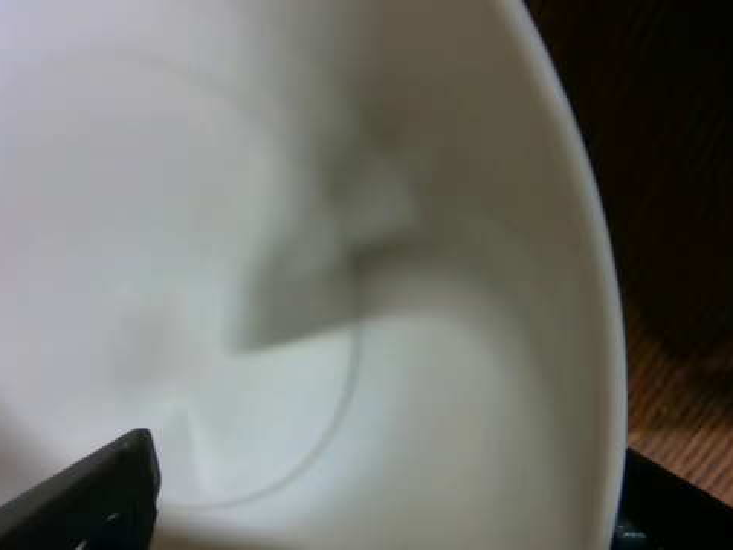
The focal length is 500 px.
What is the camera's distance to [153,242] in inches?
4.98

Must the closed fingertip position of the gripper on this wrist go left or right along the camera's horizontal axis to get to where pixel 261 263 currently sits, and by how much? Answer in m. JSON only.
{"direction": "left", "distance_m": 0.027}

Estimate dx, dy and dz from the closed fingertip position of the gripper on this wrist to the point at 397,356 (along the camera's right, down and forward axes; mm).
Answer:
(5, -15, 23)

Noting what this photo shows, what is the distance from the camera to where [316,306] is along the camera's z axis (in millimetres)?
120

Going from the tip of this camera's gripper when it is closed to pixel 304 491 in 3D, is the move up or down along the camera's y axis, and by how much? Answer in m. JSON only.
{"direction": "down", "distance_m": 0.024}

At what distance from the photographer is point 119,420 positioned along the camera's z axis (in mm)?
141

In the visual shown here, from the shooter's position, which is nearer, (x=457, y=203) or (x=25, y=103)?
(x=457, y=203)

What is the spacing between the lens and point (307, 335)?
122 mm

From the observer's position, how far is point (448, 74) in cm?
9.5

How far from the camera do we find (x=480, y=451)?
0.379 ft

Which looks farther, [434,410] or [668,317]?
[434,410]

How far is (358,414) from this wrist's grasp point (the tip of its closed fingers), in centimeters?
3.0

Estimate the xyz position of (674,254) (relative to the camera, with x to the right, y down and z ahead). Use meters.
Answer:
(0.060, -0.004, 0.094)

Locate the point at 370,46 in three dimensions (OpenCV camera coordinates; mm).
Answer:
(1, -46, 99)

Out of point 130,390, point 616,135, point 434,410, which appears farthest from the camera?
point 130,390

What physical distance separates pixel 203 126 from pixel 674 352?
0.370 feet

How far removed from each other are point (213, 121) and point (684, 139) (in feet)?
0.320

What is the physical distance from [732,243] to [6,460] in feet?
0.625

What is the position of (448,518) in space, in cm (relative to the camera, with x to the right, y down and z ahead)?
(2.0, 6.0, 12.2)

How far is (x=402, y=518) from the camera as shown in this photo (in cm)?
12.7

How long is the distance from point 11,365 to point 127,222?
6.0cm

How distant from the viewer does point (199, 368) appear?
132 mm

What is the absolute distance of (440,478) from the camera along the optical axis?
0.397ft

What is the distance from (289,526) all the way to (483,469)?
0.192 feet

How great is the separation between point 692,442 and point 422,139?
85 millimetres

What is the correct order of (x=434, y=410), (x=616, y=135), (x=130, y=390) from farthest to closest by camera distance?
(x=130, y=390) → (x=434, y=410) → (x=616, y=135)
